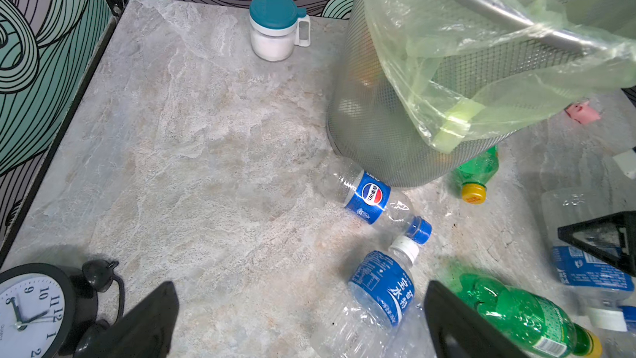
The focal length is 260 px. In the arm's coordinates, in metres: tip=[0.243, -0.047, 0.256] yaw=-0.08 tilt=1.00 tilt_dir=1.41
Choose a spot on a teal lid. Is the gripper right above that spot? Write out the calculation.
Teal lid: at (274, 11)
Where the gripper would land: (274, 302)
Gap right in the picture ≈ -0.019 m
Gap up in the picture ≈ 0.404 m
Picture right, in the arm's axes = (cos(yaw), sin(yaw)) = (cos(-0.08), sin(-0.08)) = (0.997, -0.080)
Picture up, in the arm's axes = (-sin(yaw), cos(yaw)) = (0.080, 0.997)
Move = gap right × picture right + gap up × picture up = -0.019 × (0.997, -0.080) + 0.404 × (0.080, 0.997) = (0.013, 0.404) m
New position = tip + move = (0.243, -0.047) + (0.013, 0.404) = (0.256, 0.357) m
Distance to move = √(0.013² + 0.404²) = 0.404 m
Lined up (within 0.02 m)? 0.404 ≥ 0.02, so no
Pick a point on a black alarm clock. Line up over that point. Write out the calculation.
Black alarm clock: at (26, 320)
Where the gripper would land: (274, 302)
Gap right in the picture ≈ -0.246 m
Gap up in the picture ≈ -0.013 m
Picture right, in the arm's axes = (cos(yaw), sin(yaw)) = (cos(-0.08), sin(-0.08)) = (0.997, -0.080)
Picture up, in the arm's axes = (-sin(yaw), cos(yaw)) = (0.080, 0.997)
Move = gap right × picture right + gap up × picture up = -0.246 × (0.997, -0.080) + (-0.013) × (0.080, 0.997) = (-0.246, 0.007) m
New position = tip + move = (0.243, -0.047) + (-0.246, 0.007) = (-0.003, -0.040) m
Distance to move = √((-0.246)² + 0.007²) = 0.246 m
Lined up already (within 0.02 m)? 0.246 ≥ 0.02, so no
